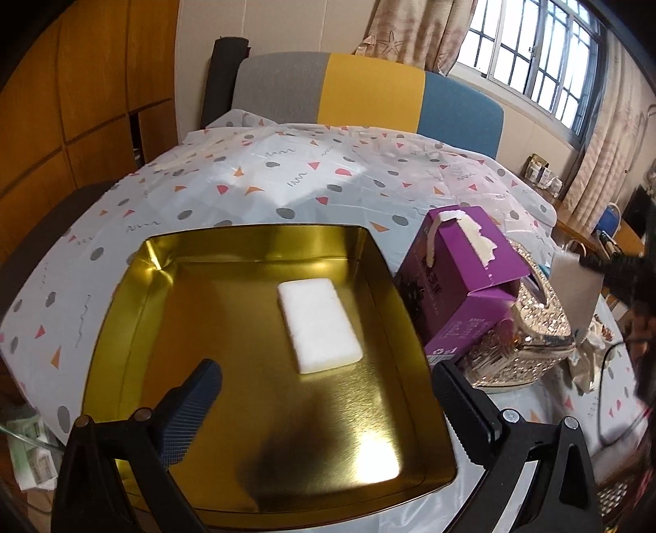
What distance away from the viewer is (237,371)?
0.692 ft

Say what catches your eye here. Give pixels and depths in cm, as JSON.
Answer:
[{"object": "glittery tissue holder", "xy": [529, 328], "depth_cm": 16.0}, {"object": "purple tissue box", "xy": [458, 283], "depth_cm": 16.1}, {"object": "gold metal tray", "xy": [123, 295], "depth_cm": 20.1}, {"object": "white sponge block", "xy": [317, 324], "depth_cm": 21.5}]

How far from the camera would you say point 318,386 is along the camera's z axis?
21.1 centimetres

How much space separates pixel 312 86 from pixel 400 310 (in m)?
0.953

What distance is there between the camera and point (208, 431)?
169mm

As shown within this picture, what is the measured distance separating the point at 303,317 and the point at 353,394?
83 millimetres

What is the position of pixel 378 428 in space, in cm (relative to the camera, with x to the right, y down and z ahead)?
(4.5, 12.2, 18.9)

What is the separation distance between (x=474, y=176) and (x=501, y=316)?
22.94 inches

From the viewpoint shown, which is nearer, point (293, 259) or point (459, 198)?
point (293, 259)

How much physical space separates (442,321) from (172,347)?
0.820 ft

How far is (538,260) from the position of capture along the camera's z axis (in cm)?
43.3

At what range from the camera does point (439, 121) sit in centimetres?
75.1

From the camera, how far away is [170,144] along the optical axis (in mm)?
1077

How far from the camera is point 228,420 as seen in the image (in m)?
0.178

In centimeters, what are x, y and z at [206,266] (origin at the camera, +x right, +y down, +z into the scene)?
(-15.2, -2.6, 29.4)

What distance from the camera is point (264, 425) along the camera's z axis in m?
0.180

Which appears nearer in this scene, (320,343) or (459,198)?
(320,343)
